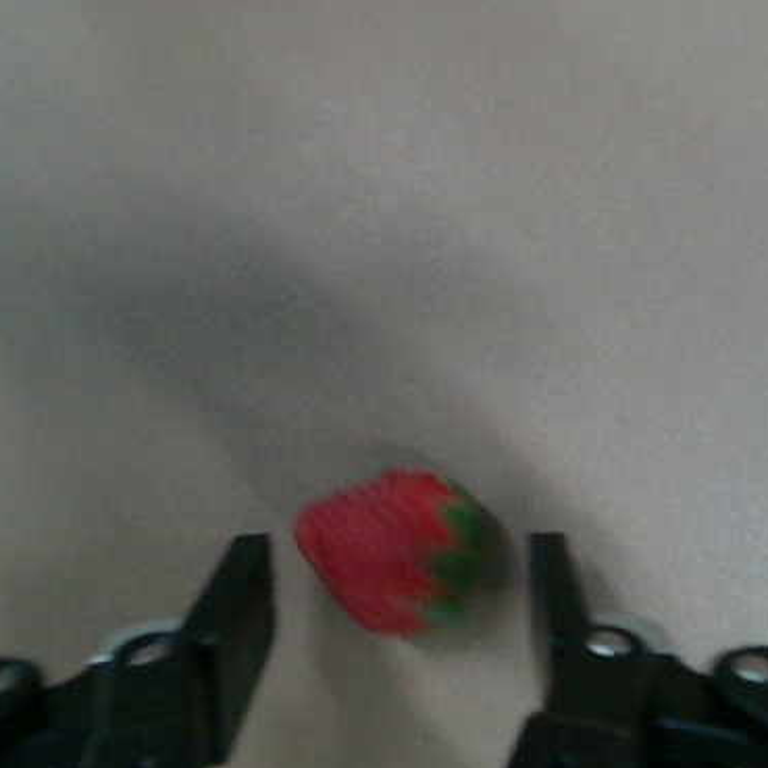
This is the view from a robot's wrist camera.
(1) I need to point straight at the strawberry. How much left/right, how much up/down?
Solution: Left 0.0cm, up 1.2cm
